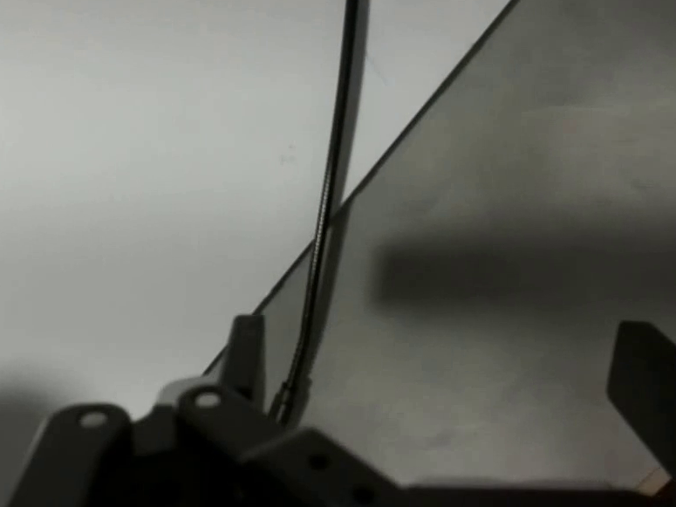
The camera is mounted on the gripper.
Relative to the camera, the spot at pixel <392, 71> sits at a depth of 201 millimetres.
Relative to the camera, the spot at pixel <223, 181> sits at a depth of 204 millimetres.
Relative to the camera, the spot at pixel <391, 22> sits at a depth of 198 millimetres.
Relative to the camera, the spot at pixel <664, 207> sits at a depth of 219 millimetres.
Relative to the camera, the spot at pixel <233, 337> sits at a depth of 143 millimetres.
